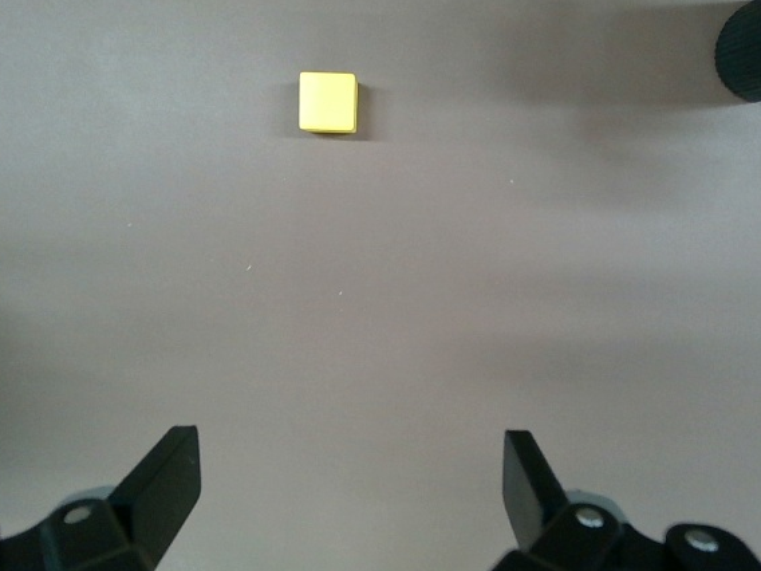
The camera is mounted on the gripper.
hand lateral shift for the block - 4.1 cm to the left
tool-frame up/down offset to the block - 16.6 cm up
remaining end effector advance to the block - 32.0 cm
